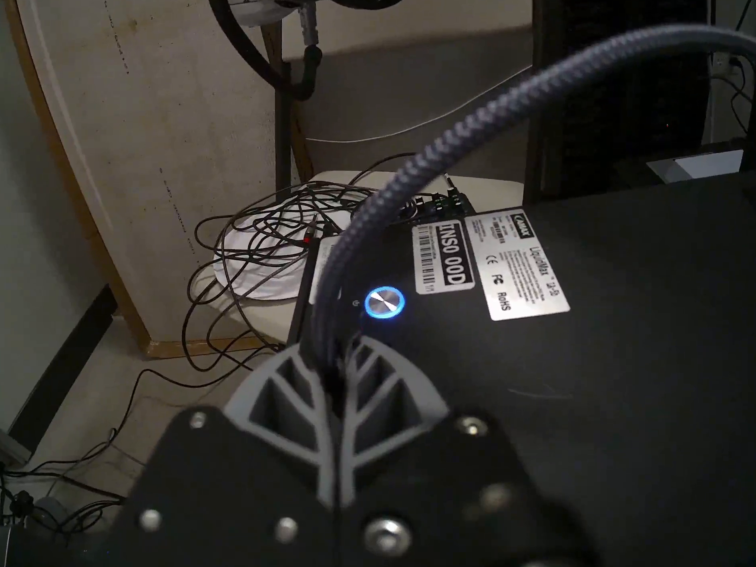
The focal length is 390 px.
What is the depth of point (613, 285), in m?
0.144
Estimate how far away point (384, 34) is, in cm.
65.7
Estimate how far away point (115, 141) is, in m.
0.906
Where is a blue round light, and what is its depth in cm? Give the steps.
Location: (385, 301)
Edge pixels: (364, 302), (405, 302)
Size in pixels = 405 - 364 = 41 px
Physical size: about 1.8 cm
Distance from the camera = focal length * physical size / size in pixels = 390 * 1.8 / 41 = 17.1 cm
